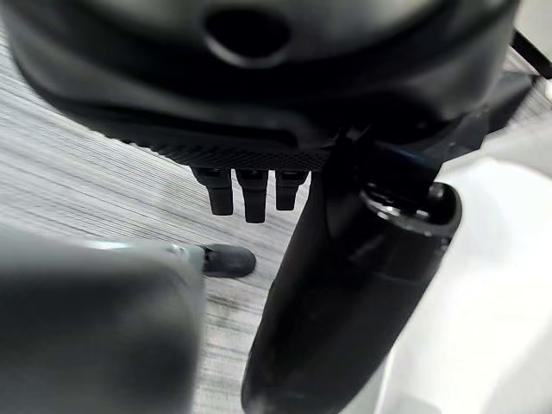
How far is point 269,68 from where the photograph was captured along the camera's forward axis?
0.053 meters

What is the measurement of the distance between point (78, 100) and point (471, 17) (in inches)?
3.27

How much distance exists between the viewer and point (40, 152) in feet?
1.676

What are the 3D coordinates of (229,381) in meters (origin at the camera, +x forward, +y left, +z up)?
(0.558, 0.124, -0.350)

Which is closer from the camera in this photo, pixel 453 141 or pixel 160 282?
pixel 453 141

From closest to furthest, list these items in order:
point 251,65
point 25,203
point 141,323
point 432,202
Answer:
point 251,65, point 432,202, point 141,323, point 25,203

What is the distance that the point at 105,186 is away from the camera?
0.533 m

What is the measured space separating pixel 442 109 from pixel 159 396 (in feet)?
0.530

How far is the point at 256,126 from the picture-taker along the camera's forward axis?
0.064 m

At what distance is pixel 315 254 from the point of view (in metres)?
0.084

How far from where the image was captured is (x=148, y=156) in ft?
1.807

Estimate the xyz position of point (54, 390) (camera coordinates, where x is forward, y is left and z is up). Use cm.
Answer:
(8.7, 7.8, -5.8)

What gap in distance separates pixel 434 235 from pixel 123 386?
13.8cm

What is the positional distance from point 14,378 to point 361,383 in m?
0.149

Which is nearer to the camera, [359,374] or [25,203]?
[359,374]

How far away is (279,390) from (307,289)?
51 millimetres

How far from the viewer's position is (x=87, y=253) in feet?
0.387

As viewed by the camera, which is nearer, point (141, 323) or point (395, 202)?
point (395, 202)

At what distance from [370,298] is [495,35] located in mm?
68

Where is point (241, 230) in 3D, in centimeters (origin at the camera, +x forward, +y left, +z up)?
(58.0, 10.4, -3.0)

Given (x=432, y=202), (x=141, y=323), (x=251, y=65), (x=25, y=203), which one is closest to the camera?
(x=251, y=65)

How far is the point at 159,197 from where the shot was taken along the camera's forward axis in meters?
0.552

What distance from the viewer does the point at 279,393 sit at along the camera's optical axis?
107mm
